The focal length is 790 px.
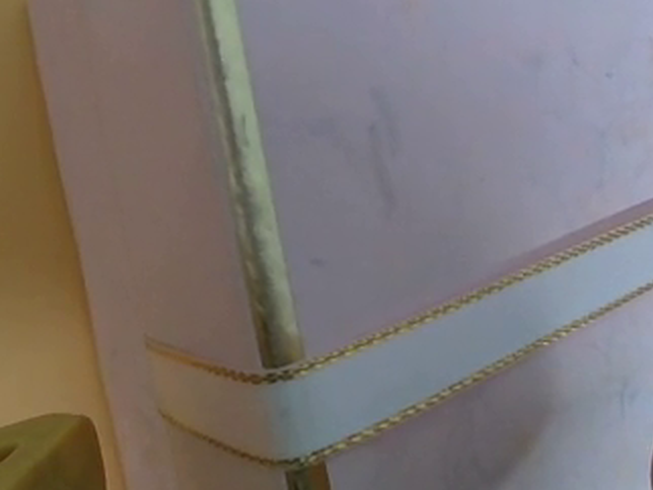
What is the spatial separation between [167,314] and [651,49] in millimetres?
74

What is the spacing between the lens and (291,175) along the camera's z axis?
0.08 meters

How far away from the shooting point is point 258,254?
3.03 inches

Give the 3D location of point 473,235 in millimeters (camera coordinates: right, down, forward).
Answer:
(17, -1, 90)

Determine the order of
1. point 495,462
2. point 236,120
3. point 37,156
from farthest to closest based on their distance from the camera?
point 37,156
point 495,462
point 236,120

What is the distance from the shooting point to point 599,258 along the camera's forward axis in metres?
0.10

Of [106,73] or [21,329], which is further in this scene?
[21,329]

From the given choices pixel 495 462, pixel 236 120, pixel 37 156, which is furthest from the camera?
pixel 37 156

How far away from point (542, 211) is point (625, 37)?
2.9cm

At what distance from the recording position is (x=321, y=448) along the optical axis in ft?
0.27

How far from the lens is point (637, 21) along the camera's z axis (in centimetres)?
10.4

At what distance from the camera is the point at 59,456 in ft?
0.29

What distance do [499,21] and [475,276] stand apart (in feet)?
0.10

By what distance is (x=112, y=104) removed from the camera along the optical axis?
0.10m

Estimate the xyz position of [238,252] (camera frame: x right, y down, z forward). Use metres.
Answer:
(-0.008, 0.001, 0.077)

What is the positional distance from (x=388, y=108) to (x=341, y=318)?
0.074ft

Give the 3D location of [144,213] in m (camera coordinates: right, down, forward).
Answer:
(-0.022, -0.004, 0.096)

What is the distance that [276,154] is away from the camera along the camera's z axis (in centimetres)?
7.6

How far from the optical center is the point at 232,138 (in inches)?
2.94

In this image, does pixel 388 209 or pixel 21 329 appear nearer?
pixel 388 209

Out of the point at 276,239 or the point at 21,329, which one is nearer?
the point at 276,239

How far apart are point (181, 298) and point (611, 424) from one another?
5.9 cm
